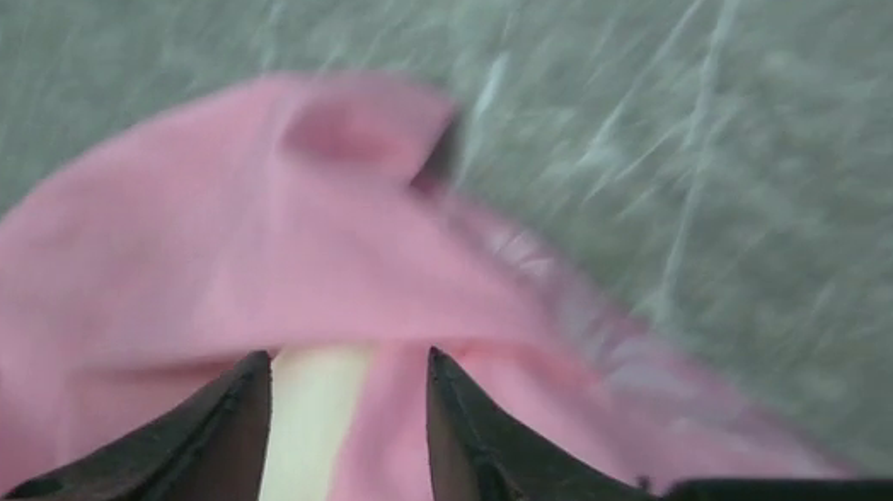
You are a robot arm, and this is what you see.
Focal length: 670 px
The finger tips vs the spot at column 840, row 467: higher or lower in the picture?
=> higher
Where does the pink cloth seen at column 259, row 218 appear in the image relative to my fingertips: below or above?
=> above
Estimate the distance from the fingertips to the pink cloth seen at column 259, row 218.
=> 15.3 cm
